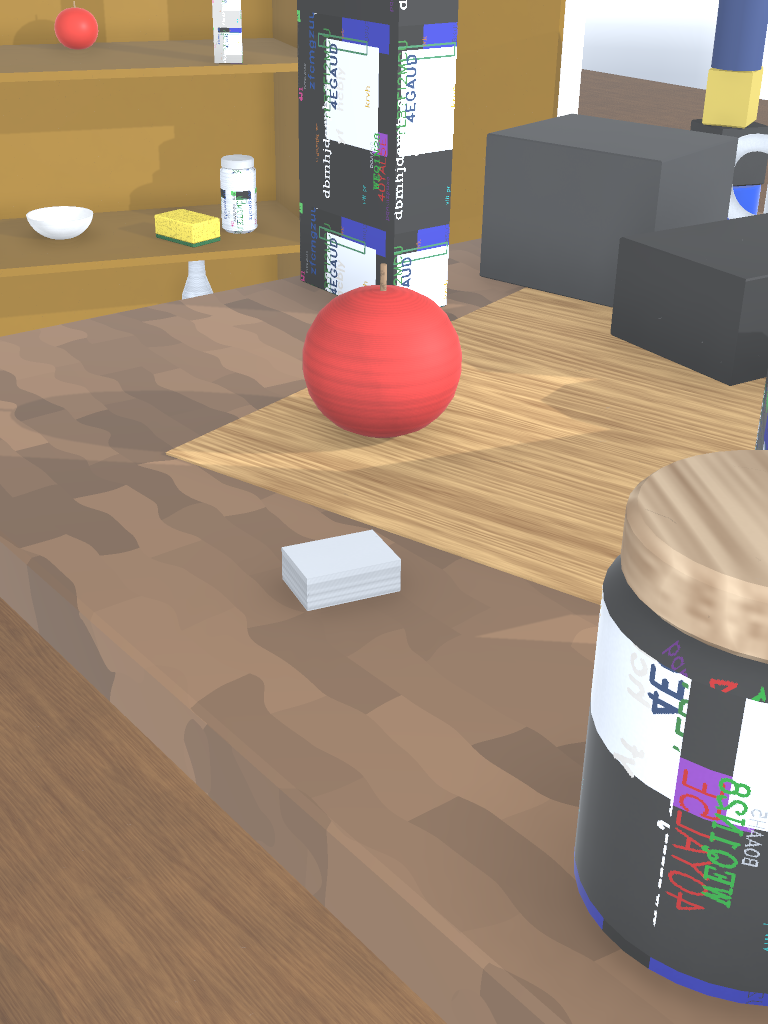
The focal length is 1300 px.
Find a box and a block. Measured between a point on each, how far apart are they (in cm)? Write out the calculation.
Box: pixel (593, 197), depth ~ 65.9 cm
Block: pixel (732, 97), depth ~ 78.9 cm
Gap across the image ~ 14.0 cm
Depth gap = 78.9 - 65.9 = 13.0 cm
Total distance = sqrt(gap across the image**2 + depth gap**2) = sqrt(14.0**2 + 13.0**2) = 19.1 cm
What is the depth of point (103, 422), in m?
0.530
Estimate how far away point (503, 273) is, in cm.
71.0
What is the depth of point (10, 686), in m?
1.544
